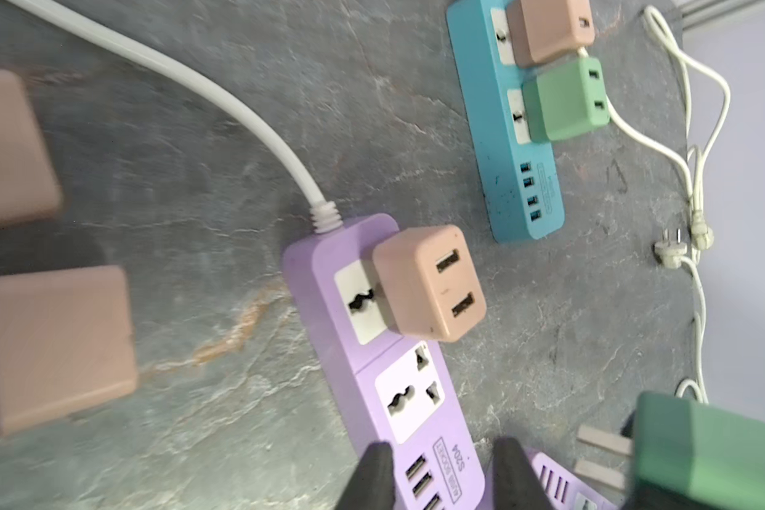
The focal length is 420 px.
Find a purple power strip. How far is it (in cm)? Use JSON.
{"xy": [438, 470], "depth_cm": 21.0}
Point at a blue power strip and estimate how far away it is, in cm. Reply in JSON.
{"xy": [516, 164], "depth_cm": 27.3}
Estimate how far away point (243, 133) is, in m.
0.188
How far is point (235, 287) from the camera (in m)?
0.181
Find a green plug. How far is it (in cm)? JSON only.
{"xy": [565, 98], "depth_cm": 26.0}
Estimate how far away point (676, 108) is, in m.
0.593
